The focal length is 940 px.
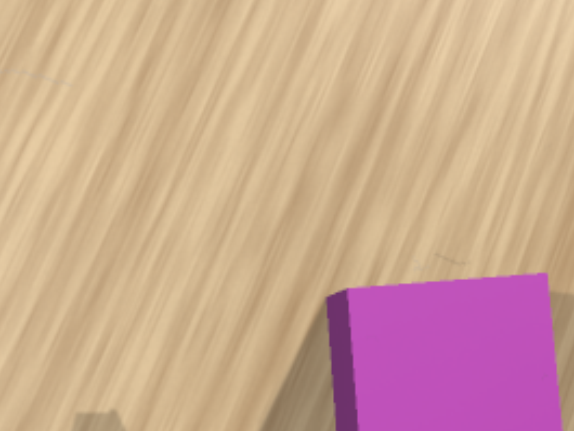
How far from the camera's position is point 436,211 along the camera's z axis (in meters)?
0.15

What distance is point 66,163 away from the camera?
0.479ft

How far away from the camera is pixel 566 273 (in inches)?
5.84

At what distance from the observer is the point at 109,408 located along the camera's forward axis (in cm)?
14.2

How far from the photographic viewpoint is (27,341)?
14.2 centimetres

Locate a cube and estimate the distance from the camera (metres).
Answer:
(445, 386), 0.118 metres

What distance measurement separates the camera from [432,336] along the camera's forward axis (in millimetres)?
119

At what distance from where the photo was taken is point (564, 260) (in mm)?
149

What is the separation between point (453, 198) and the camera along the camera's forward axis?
0.15m
